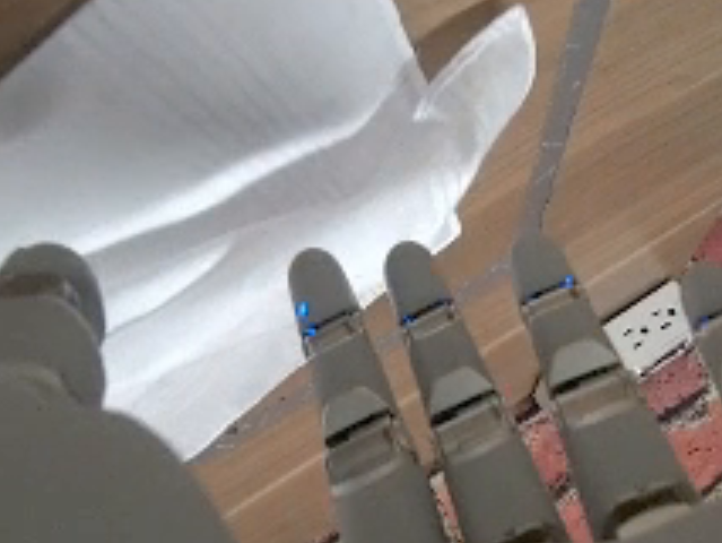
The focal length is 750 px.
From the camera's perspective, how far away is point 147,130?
0.703 feet

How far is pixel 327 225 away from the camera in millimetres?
285

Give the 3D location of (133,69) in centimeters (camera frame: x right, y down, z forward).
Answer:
(-5.6, -4.5, 19.9)

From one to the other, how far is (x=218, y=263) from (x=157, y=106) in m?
0.068

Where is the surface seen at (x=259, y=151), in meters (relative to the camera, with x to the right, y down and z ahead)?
(-0.030, -0.033, 0.243)

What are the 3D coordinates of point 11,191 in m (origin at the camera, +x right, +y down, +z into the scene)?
(-0.089, -0.017, 0.205)

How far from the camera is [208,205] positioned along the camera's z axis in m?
0.247

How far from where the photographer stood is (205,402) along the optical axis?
0.336m

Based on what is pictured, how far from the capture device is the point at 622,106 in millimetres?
360

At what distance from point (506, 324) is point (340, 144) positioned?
27.1 centimetres

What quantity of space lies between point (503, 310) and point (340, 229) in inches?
8.43

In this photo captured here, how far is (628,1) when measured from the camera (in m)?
0.299

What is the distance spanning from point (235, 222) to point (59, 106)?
0.243ft

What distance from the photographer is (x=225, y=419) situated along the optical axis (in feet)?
1.187

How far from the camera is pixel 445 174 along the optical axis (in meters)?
0.290

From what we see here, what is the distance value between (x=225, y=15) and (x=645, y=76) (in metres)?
0.225

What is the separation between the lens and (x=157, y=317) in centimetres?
26.9
